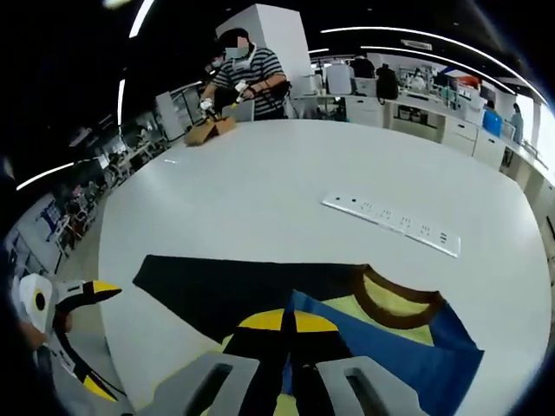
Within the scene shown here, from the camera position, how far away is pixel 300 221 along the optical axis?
0.346m

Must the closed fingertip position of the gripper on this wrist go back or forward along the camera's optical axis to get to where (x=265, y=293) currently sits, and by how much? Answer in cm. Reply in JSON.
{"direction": "forward", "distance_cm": 12.3}

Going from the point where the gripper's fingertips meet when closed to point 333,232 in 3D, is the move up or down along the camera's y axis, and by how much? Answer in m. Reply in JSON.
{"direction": "up", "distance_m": 0.040}

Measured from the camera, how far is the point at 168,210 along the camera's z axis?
0.488 meters

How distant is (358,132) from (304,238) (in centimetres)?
58.4

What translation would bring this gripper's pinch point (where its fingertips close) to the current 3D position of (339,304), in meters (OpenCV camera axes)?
(0.060, 0.050, 0.090)

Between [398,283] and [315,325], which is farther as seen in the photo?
[398,283]

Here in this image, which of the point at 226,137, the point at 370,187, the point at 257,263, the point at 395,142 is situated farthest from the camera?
the point at 226,137

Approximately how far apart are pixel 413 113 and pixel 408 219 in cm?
453.9

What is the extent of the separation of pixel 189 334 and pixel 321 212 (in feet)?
1.038

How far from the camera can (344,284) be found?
0.237m

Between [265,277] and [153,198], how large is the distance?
0.612 metres

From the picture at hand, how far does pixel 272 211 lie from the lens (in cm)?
38.2

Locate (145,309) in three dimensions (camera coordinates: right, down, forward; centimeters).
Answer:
(-27.3, 16.8, 25.3)

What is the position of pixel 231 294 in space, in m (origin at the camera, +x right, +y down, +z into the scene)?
(-0.082, 0.107, 0.258)

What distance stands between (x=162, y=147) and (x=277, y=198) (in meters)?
5.636

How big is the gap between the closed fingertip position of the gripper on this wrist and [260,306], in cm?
13.1

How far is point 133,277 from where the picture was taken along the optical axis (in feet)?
1.035

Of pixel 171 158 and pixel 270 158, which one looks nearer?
pixel 270 158

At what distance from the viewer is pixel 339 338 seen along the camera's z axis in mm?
73

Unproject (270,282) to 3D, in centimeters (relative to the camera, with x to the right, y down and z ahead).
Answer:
(-2.2, 8.7, 26.5)

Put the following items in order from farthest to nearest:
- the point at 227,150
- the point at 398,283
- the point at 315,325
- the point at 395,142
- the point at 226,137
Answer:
the point at 226,137, the point at 227,150, the point at 395,142, the point at 398,283, the point at 315,325

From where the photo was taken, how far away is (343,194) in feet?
1.240

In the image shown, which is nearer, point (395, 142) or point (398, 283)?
point (398, 283)

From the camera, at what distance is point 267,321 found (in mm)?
91

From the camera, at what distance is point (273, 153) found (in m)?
0.600

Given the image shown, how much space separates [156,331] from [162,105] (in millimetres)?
6287
